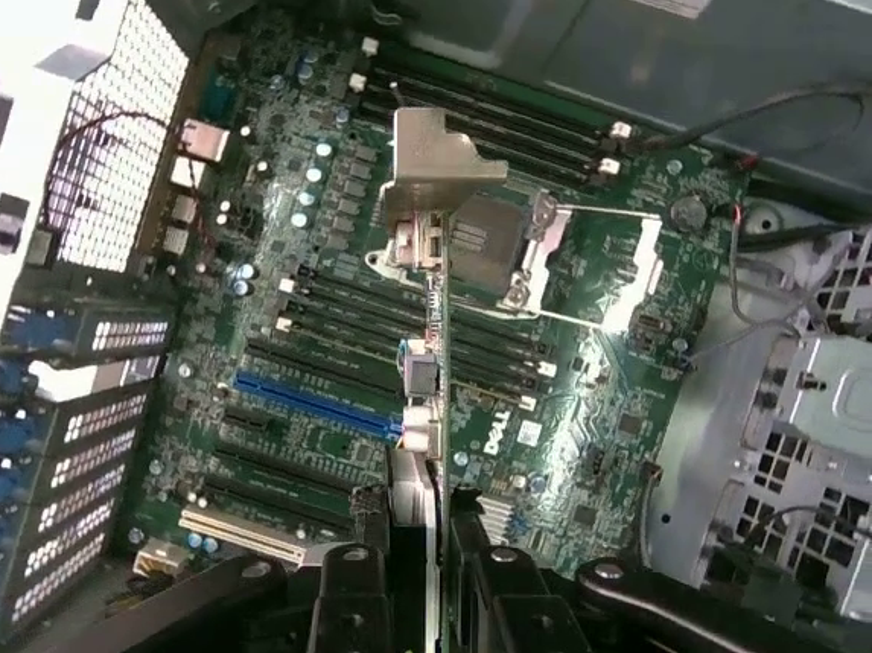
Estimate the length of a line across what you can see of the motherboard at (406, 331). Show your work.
Actual size ≈ 30.0 cm
Edges: (158, 263), (673, 405)
Size in the image = √((673 − 158)² + (405 − 263)²) = 534 px
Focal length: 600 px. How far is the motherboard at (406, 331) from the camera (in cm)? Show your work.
Depth = focal length × actual size / size in the image = 600 × 30.0 / 534 = 33.7 cm
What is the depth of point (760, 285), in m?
0.354
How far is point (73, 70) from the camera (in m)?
0.192
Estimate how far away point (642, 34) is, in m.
0.257
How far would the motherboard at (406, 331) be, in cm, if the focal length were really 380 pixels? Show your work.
Depth = focal length × actual size / size in the image = 380 × 30.0 / 534 = 21.3 cm
